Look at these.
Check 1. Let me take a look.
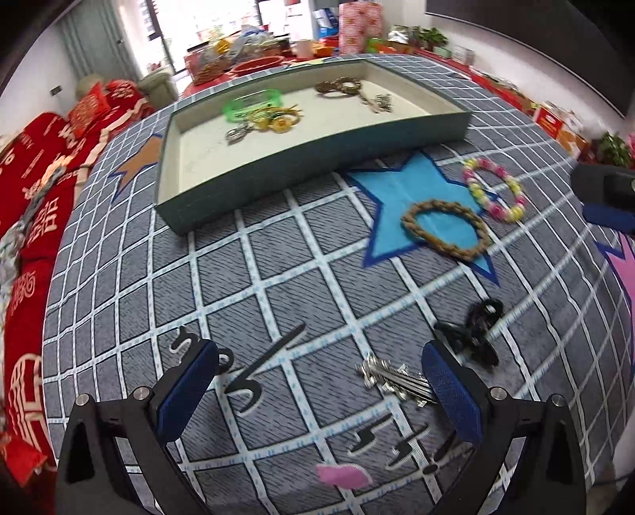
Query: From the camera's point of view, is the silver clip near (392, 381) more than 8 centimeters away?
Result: yes
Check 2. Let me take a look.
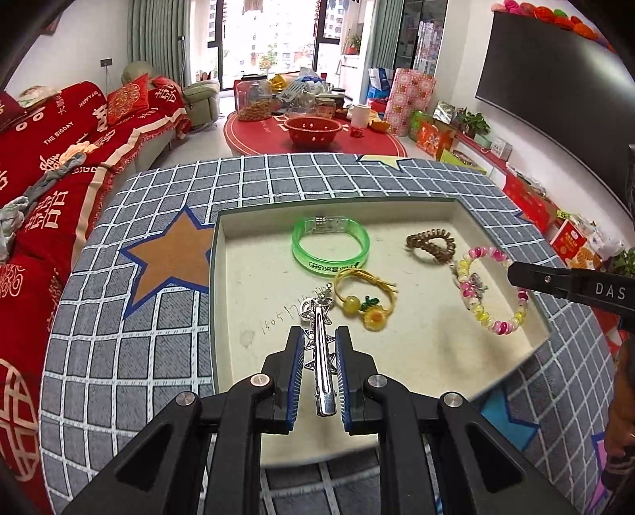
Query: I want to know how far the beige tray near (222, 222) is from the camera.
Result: 22.2 centimeters
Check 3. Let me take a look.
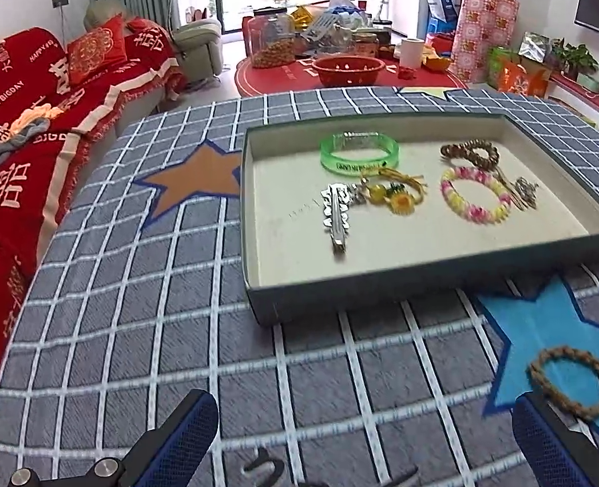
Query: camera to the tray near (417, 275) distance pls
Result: 18.9 centimeters
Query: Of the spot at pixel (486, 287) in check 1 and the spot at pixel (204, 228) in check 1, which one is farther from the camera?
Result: the spot at pixel (204, 228) in check 1
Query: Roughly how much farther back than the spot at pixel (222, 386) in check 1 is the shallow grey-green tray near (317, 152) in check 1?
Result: 4.4 centimeters
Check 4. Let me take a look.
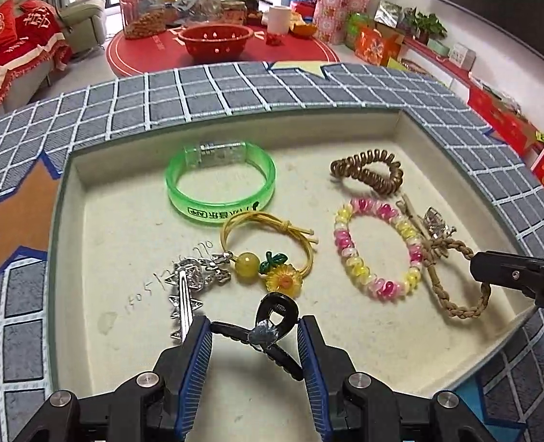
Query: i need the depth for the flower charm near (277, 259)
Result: 15.6 centimeters
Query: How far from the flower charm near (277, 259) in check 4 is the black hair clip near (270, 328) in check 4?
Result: 4.6 centimeters
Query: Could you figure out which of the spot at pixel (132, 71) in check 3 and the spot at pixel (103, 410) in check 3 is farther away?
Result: the spot at pixel (132, 71) in check 3
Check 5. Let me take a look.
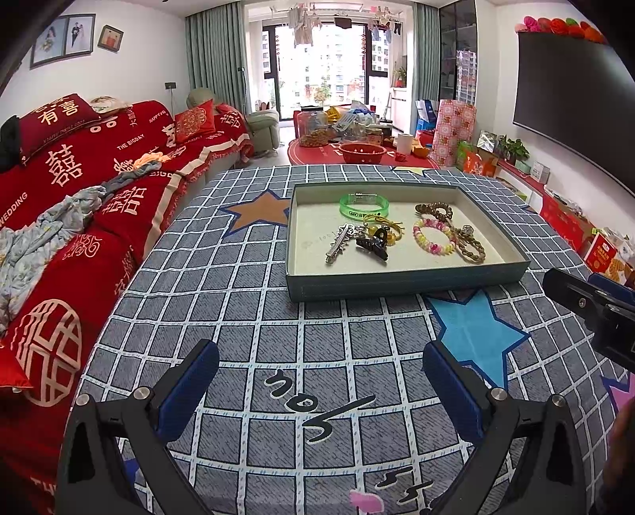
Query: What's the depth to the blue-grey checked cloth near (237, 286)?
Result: 25.4 centimeters
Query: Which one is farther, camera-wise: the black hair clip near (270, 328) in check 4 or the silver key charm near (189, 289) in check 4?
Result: the silver key charm
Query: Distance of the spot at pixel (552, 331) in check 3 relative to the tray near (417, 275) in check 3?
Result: 10.0 centimeters
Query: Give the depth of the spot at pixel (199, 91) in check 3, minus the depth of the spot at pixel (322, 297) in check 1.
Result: 228.4 centimeters
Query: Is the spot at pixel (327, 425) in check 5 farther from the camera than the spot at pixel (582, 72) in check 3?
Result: no
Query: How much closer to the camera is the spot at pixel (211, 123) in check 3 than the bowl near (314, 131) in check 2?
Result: 15.8 centimeters
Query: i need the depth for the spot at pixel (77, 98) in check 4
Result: 29.3 centimeters
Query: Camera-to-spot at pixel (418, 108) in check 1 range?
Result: 23.3 centimeters
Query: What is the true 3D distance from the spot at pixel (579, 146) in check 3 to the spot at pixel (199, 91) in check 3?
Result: 255.1 centimeters
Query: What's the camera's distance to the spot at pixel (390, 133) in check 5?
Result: 117.5 centimeters
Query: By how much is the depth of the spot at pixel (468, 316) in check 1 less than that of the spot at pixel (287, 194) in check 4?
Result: 9.8 centimeters
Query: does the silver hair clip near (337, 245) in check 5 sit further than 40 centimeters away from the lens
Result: no
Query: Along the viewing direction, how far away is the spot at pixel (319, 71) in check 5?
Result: 339.1 centimeters
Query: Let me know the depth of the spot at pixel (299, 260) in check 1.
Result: 14.3 centimeters
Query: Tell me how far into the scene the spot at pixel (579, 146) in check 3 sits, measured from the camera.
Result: 36.8 centimeters
